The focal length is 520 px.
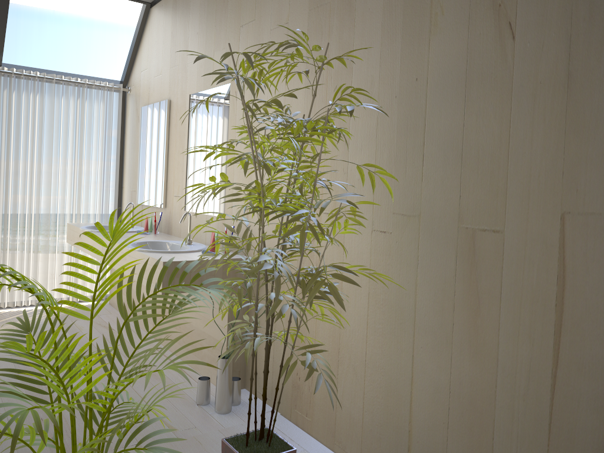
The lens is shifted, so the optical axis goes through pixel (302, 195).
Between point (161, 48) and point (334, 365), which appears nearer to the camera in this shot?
point (334, 365)

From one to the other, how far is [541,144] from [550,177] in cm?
11

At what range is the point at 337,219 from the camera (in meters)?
1.96

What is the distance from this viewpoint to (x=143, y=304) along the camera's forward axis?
1.53 meters

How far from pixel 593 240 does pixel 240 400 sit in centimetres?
206

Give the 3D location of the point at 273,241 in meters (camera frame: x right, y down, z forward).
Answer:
(-0.15, 0.25, 2.86)

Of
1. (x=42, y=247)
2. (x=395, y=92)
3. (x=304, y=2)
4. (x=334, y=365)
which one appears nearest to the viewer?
(x=395, y=92)

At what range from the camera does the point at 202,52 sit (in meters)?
3.71

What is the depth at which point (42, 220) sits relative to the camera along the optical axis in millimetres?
4703

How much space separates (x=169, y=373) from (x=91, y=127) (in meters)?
2.62

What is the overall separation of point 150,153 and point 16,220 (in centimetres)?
132

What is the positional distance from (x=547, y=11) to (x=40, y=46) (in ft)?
48.0

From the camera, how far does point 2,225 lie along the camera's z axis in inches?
179

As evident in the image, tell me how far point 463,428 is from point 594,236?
0.82 metres

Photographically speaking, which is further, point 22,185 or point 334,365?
point 22,185

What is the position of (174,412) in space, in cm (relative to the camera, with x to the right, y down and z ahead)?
(-66, 113, 272)

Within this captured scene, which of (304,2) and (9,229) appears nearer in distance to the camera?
(304,2)

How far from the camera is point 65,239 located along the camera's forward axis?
4840mm

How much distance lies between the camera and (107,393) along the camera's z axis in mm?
1401

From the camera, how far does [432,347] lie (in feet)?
6.38

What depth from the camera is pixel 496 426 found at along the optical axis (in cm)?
172

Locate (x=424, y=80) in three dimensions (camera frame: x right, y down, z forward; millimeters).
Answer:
(472, -442, 2012)

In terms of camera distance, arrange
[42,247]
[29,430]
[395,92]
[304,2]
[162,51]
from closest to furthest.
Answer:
1. [29,430]
2. [395,92]
3. [304,2]
4. [162,51]
5. [42,247]
